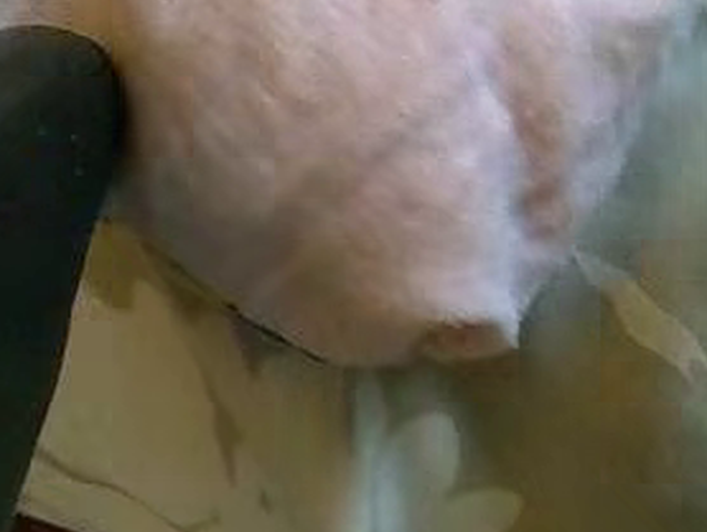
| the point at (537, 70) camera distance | 0.085 meters. |
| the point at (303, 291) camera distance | 0.094 meters. |
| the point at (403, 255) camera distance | 0.087 meters. |
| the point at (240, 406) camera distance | 0.127 meters. |
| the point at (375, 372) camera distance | 0.119 meters. |
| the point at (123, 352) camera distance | 0.131 meters. |
